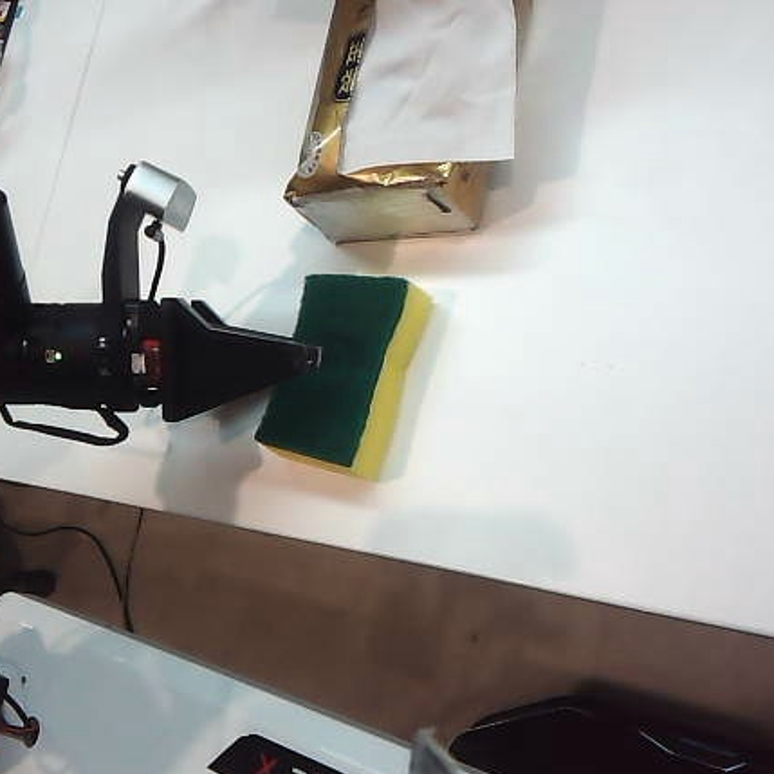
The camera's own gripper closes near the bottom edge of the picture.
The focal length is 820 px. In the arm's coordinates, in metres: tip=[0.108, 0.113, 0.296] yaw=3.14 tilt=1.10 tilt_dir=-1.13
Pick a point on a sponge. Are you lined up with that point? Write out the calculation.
Sponge: at (352, 370)
Where the gripper would land if it went straight down: (762, 772)
Gap right in the image ~ -0.147 m
Gap up in the image ~ 0.190 m
Image right, in the arm's axes = (cos(yaw), sin(yaw)) = (cos(3.14), sin(3.14)) = (-1.000, 0.002)
Image up, in the arm's axes = (-sin(yaw), cos(yaw)) = (-0.002, -1.000)
Move = gap right * image right + gap up * image up = -0.147 * (-1.000, 0.002) + 0.190 * (-0.002, -1.000) = (0.147, -0.190) m
Goal = tip + move = (0.108, 0.113) + (0.147, -0.190) = (0.255, -0.077) m
Distance to move = sqrt(0.147**2 + (-0.190)**2) = 0.240 m
Lined up (within 0.02 m)? 0.240 >= 0.02, so no
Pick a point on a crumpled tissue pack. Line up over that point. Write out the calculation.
Crumpled tissue pack: at (399, 127)
Where the gripper would land if it went straight down: (762, 772)
Gap right in the image ~ -0.092 m
Gap up in the image ~ 0.295 m
Image right, in the arm's axes = (cos(yaw), sin(yaw)) = (cos(3.14), sin(3.14)) = (-1.000, 0.002)
Image up, in the arm's axes = (-sin(yaw), cos(yaw)) = (-0.002, -1.000)
Move = gap right * image right + gap up * image up = -0.092 * (-1.000, 0.002) + 0.295 * (-0.002, -1.000) = (0.091, -0.295) m
Goal = tip + move = (0.108, 0.113) + (0.091, -0.295) = (0.199, -0.182) m
Distance to move = sqrt(0.091**2 + (-0.295)**2) = 0.309 m
Already lined up (within 0.02 m)? 0.309 >= 0.02, so no
